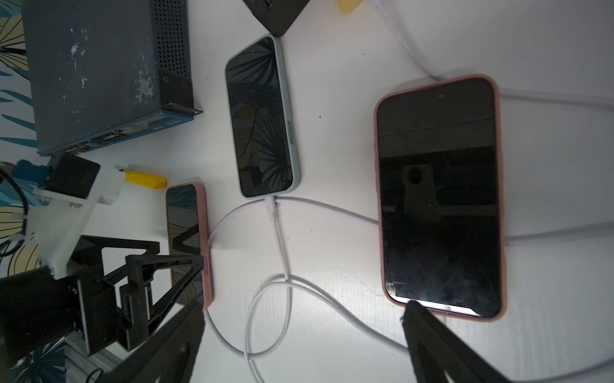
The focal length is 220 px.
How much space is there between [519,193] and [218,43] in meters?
0.320

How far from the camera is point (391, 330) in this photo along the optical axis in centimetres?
17.6

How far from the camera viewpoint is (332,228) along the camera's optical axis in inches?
7.83

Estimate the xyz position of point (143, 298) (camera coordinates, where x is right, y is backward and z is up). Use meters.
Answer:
(-0.131, -0.178, -0.085)

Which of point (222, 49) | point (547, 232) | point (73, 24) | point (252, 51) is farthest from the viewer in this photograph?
point (73, 24)

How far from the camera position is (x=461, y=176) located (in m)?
0.142

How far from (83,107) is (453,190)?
1.650 ft

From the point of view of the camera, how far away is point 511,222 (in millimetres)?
141

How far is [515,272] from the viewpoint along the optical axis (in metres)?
0.141

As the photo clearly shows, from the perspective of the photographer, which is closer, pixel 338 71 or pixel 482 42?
pixel 482 42

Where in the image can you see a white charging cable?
[282,252]

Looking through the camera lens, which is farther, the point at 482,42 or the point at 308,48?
the point at 308,48

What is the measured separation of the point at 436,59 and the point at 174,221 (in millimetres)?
331

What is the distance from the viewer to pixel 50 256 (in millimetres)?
171

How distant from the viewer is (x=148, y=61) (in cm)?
25.0

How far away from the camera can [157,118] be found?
0.883ft

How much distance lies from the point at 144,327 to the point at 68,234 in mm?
94

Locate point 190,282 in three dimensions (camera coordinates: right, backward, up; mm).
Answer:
(-118, -227, -92)
